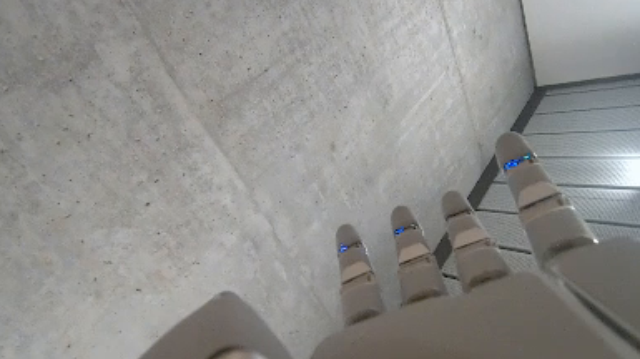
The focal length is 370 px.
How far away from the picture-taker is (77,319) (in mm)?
809

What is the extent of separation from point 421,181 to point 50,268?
133.1 cm

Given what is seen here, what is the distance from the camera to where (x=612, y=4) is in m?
1.885

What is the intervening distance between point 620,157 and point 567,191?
28.3 centimetres

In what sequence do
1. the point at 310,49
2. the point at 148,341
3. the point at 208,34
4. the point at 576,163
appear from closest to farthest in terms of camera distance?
the point at 148,341
the point at 208,34
the point at 310,49
the point at 576,163

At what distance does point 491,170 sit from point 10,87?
6.493ft

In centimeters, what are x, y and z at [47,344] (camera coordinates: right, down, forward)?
(-55.9, 31.6, 77.4)

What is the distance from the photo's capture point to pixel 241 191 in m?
1.061

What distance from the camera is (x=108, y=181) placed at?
33.38 inches

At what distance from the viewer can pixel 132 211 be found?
87.7cm

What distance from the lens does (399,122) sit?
151.5 centimetres

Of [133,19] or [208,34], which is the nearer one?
[133,19]

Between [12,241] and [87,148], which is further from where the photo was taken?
[87,148]

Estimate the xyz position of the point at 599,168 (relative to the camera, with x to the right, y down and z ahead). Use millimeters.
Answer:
(1272, -42, 1610)

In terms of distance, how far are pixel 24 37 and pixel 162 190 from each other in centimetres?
36.9

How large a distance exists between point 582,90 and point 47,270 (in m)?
2.583

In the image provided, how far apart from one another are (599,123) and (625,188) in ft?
1.689

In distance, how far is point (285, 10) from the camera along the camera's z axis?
114.4 cm

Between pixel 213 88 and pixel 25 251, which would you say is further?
pixel 213 88

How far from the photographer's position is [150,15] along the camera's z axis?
2.955 ft

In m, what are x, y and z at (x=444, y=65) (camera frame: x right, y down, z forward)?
(0.585, -0.481, 1.715)

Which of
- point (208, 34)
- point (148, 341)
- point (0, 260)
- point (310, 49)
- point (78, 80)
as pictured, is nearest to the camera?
point (0, 260)

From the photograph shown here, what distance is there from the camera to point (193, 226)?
97.4cm
